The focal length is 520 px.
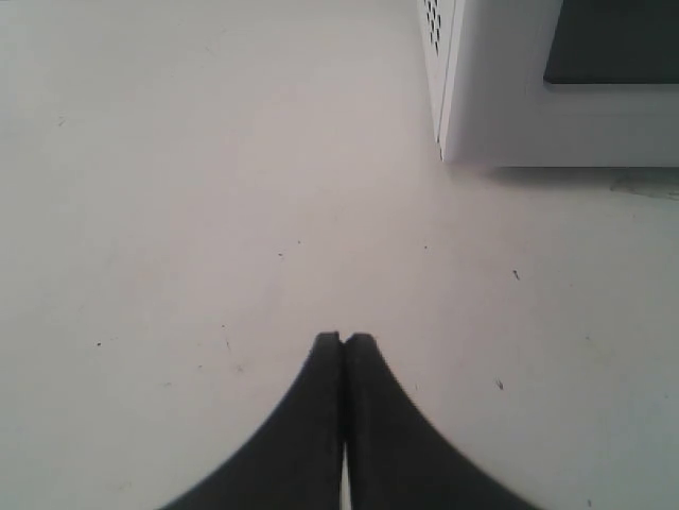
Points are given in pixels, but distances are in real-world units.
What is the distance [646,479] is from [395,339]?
0.122 meters

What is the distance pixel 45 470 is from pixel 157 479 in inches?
1.97

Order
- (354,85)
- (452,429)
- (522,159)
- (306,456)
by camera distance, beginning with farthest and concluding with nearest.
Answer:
1. (354,85)
2. (522,159)
3. (452,429)
4. (306,456)

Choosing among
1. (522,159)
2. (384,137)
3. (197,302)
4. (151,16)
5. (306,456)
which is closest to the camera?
(306,456)

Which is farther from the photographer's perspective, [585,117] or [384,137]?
[384,137]

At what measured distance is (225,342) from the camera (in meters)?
0.274

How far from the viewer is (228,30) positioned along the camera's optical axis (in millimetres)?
599

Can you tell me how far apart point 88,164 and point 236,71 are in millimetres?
181

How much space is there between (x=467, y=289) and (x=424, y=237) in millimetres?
48

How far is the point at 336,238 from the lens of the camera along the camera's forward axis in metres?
0.334

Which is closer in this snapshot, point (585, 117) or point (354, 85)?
point (585, 117)

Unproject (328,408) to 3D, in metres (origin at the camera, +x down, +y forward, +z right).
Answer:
(0.028, 0.084, -0.002)

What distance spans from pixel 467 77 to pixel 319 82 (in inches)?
8.54

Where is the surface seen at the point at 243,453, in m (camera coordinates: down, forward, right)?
(0.030, 0.070, -0.013)

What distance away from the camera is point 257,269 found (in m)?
0.314

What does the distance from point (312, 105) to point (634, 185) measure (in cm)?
26.2

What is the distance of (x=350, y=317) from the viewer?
0.286 m

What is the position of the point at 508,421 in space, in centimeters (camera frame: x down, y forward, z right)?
(8.6, 24.0, 7.8)

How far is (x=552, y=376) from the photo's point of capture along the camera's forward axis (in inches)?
10.12

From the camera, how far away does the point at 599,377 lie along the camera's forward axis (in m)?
0.256

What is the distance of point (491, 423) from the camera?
9.43 inches

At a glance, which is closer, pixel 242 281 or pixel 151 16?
pixel 242 281

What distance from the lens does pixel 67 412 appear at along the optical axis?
0.809 feet
